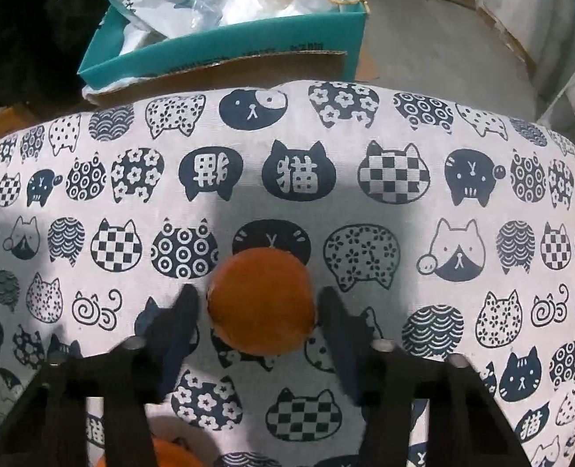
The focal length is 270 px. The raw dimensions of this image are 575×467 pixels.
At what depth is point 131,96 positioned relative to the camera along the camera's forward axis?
27.0cm

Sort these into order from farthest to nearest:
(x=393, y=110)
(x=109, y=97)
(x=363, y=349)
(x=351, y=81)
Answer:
(x=351, y=81)
(x=109, y=97)
(x=393, y=110)
(x=363, y=349)

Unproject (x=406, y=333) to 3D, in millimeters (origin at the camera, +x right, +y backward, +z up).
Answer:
(66, -132, -54)

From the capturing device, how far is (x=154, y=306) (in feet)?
0.456

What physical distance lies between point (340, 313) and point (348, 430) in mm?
83

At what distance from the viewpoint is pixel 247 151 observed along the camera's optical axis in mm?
145

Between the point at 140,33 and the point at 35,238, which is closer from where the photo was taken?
the point at 35,238

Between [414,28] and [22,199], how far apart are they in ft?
3.902

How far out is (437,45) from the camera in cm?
70.5

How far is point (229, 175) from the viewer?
0.146 metres

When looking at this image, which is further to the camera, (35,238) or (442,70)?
(442,70)

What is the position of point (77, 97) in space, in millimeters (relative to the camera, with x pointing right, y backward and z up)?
(-562, -507, 372)

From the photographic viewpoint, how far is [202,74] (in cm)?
26.4

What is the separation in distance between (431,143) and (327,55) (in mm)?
204

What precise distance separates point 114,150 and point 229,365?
154 mm

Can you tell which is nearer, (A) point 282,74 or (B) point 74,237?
(B) point 74,237

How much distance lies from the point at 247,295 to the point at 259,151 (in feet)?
0.270

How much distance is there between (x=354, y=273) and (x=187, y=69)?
278 millimetres

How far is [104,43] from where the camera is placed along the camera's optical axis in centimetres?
24.7

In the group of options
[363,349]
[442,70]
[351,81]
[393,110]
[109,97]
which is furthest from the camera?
[442,70]

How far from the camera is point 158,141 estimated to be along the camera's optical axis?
15.0cm

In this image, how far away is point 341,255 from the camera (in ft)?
0.466

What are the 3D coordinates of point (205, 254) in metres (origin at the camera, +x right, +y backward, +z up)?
(-0.045, -0.144, -0.012)
